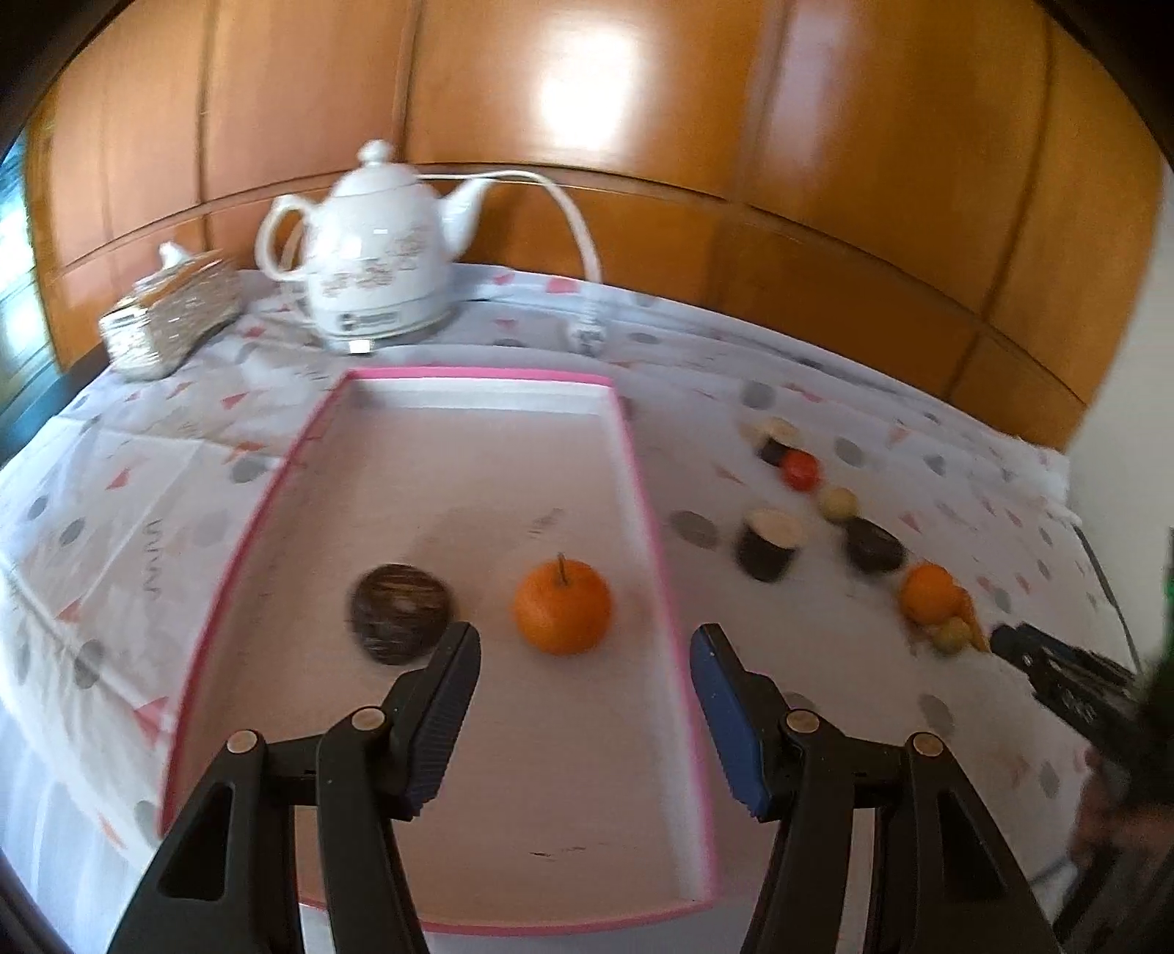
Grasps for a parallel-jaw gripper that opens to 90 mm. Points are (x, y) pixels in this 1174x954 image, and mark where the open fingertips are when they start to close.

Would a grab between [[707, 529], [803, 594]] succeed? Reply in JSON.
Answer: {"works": true}

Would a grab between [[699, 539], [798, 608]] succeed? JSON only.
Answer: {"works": false, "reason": "slips"}

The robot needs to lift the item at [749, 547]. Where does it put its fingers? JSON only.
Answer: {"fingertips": [[723, 525], [801, 579]]}

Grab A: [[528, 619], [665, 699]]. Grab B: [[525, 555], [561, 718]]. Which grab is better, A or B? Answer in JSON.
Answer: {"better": "B", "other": "finger_hits_object"}

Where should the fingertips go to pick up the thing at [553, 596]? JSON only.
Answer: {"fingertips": [[489, 608], [627, 642]]}

